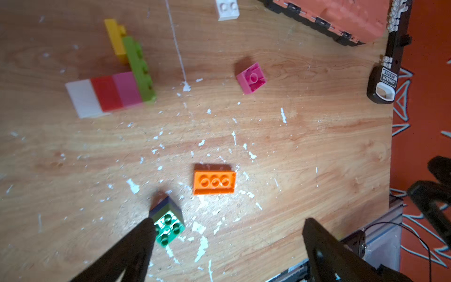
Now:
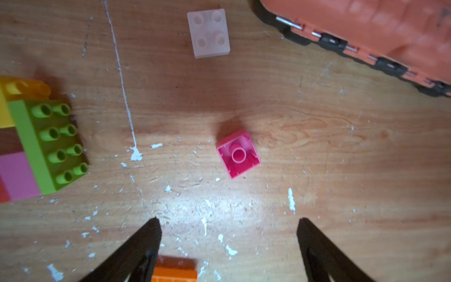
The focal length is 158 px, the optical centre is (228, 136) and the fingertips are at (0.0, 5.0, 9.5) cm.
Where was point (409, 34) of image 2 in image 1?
[327, 1]
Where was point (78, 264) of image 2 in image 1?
[150, 177]
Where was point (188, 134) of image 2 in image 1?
[218, 71]
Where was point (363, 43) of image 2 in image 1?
[308, 8]
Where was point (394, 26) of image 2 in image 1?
out of view
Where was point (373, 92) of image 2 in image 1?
[316, 44]
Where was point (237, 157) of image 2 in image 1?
[253, 79]
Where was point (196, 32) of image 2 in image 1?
[219, 2]
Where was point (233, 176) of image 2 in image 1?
[250, 93]
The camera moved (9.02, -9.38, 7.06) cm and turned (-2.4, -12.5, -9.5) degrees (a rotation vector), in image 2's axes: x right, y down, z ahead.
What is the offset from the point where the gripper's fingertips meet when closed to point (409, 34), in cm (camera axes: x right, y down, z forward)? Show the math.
In image 1: (327, 1)
Lens distortion: small, but non-square pixels can throw off triangulation
Depth by eye: about 11.3 cm
Right of the camera: about 13.0 cm
Down from the camera: about -6.8 cm
Offset = (right, down, depth) - fingertips = (13.0, -6.8, 11.3) - (0.0, 5.0, 9.5) = (13.0, -11.8, 1.8) cm
Between the fingers? no
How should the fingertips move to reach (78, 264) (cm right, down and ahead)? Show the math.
In image 1: (150, 177)
Lens distortion: small
With the camera's turn undone = (150, 177) rotated by (2.4, 12.5, 9.5) degrees = (185, 158)
Parallax in x = 185 - 78 = 107 px
Pixels from centre = 185 - 228 = -43 px
Depth = (focal length * move right - pixels from centre * move ahead) / parallax = (158 * 9.02 - (-43) * 7.06) / 107 = (1425.16 - (-303.58)) / 107 = 1728.74 / 107 = 16.2 cm
Right of the camera: about -15.4 cm
Down from the camera: about 12.3 cm
Offset = (right, down, depth) - fingertips = (-15.4, 12.3, 16.2) - (0.0, 5.0, 9.5) = (-15.4, 7.3, 6.7) cm
Between the fingers? no
